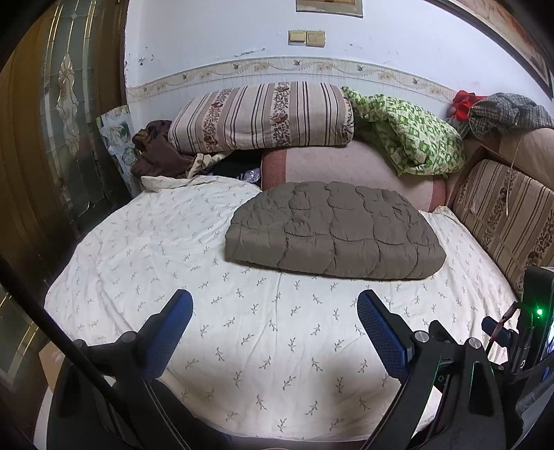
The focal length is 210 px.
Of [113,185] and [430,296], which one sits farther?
[113,185]

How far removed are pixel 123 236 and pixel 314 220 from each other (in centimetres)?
56.3

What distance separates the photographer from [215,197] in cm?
73.5

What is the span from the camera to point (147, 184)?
732mm

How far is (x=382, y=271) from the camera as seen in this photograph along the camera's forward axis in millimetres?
409

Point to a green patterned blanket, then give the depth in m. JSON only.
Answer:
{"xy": [412, 138], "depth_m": 0.565}

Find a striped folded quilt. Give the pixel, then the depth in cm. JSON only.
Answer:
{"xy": [263, 116], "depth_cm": 70.8}

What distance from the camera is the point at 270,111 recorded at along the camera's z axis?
2.327 feet

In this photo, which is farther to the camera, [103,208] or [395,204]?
[103,208]

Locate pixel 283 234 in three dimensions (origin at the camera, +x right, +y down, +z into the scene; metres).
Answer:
(0.014, 0.006, 0.427)

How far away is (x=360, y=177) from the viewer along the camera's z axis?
0.74 m

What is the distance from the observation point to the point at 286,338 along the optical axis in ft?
1.06

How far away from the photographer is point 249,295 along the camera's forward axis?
1.339 ft

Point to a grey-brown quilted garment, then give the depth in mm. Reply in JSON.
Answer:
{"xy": [334, 230], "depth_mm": 427}

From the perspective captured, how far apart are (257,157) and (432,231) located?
2.349 feet

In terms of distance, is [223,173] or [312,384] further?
[223,173]

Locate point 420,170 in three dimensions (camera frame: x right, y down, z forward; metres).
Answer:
(0.516, -0.222, 0.616)

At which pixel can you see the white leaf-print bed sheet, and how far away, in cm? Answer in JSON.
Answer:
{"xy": [173, 249], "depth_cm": 50.5}

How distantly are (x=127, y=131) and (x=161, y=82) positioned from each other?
343 millimetres

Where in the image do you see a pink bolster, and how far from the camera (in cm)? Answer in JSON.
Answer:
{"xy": [346, 166], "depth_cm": 74.0}

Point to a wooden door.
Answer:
[52, 138]

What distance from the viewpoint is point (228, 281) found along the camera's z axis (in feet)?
1.42

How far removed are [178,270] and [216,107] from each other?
2.268ft
